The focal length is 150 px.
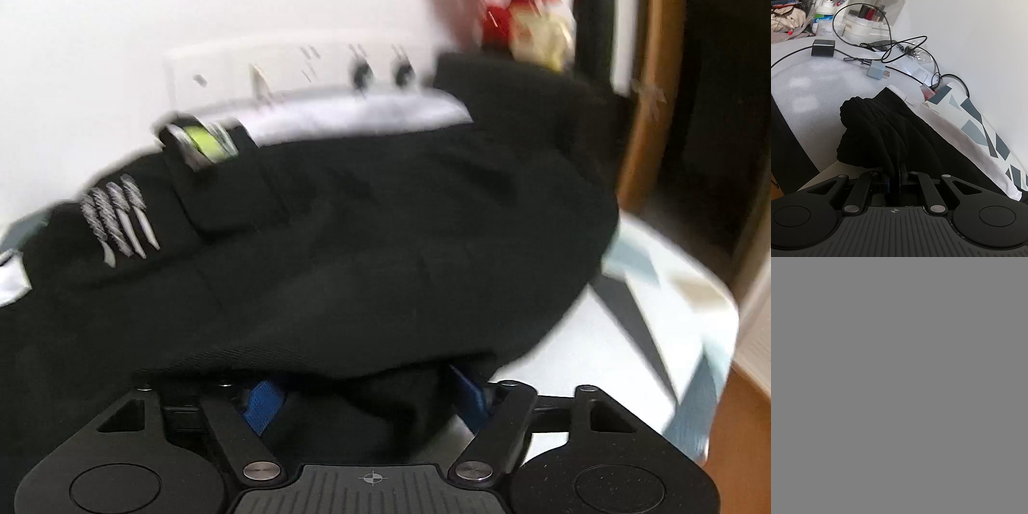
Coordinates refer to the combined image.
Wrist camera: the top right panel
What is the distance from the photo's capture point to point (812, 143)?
0.181 meters

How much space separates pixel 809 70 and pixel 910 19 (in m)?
0.470

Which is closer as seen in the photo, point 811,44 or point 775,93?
point 775,93

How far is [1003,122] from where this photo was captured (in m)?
0.469

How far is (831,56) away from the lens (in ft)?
1.039

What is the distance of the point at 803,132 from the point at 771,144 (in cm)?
5.5

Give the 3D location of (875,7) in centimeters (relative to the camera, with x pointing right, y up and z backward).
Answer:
(-9.2, 47.5, -42.1)

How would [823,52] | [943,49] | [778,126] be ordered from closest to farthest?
[778,126] < [823,52] < [943,49]

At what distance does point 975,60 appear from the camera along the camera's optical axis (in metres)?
0.440

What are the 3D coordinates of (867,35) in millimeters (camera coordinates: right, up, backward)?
(-123, 369, -486)

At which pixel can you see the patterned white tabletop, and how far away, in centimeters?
(972, 122), 40.5 centimeters

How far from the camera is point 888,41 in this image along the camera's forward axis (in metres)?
0.537

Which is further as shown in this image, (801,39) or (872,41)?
(872,41)

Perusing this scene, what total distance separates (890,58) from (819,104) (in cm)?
30.6

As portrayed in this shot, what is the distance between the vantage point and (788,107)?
0.191 m

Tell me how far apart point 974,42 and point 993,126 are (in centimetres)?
32.8

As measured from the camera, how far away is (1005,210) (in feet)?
0.155

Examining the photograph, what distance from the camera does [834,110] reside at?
22.9 centimetres

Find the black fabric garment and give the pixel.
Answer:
[885, 130]
